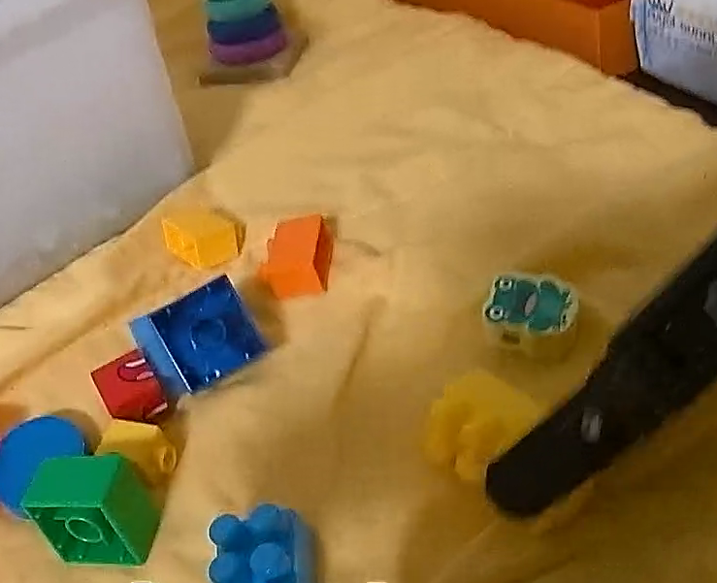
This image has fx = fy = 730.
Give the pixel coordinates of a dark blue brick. (198, 333)
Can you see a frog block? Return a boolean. true
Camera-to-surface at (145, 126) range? 31.4 cm
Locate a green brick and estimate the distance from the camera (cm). (91, 507), 18.6 cm
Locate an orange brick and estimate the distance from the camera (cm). (298, 255), 26.1 cm
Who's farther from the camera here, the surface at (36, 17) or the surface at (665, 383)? the surface at (36, 17)
